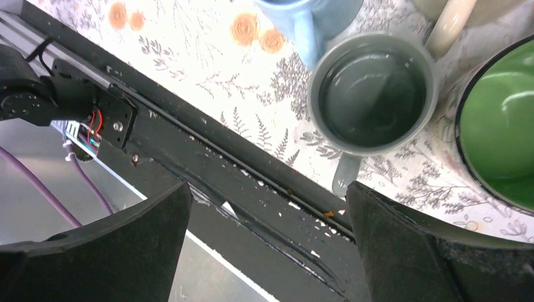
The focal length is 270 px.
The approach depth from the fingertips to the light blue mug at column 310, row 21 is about 14.0 centimeters.
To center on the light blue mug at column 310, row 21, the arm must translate right.
